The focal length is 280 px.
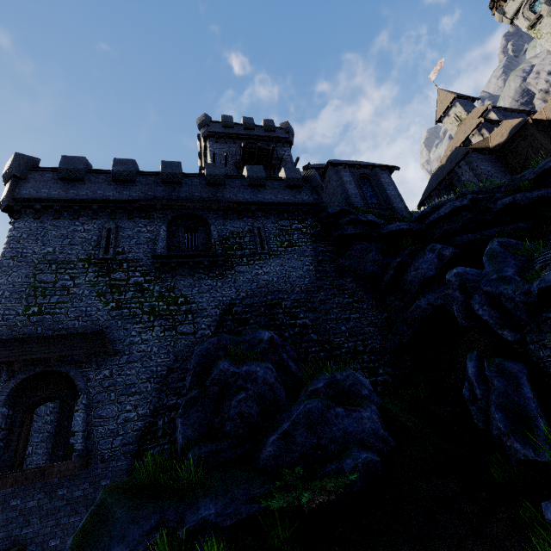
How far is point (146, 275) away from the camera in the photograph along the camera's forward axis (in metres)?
16.0

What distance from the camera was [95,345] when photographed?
1305 cm

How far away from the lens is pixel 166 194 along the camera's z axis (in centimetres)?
1867

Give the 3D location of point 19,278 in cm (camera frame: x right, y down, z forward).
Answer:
(-1342, 16, 1444)

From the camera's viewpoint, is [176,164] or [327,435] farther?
[176,164]

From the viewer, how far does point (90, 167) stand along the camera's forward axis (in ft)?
62.4

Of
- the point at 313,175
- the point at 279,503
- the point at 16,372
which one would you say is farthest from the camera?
the point at 313,175

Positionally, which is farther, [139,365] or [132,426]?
[139,365]

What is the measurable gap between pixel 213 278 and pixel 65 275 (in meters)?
7.93

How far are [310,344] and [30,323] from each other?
14070 mm

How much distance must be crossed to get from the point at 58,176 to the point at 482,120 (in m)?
38.2

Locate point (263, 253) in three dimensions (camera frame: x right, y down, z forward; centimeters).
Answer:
(-77, -146, 1831)

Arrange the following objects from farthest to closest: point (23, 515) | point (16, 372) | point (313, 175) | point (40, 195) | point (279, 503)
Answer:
1. point (313, 175)
2. point (40, 195)
3. point (16, 372)
4. point (23, 515)
5. point (279, 503)

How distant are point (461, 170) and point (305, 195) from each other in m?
15.4

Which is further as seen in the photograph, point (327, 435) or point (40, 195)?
point (40, 195)

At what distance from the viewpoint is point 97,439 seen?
11.9 metres

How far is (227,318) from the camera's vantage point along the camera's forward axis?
15.5 meters

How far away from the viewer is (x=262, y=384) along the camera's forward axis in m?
10.6

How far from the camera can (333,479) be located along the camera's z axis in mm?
7461

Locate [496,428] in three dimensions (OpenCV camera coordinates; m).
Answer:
(6.71, 4.65, 8.38)

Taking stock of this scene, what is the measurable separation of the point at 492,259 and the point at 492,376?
549 centimetres

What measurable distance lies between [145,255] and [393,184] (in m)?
21.4

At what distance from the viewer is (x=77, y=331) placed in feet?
45.2
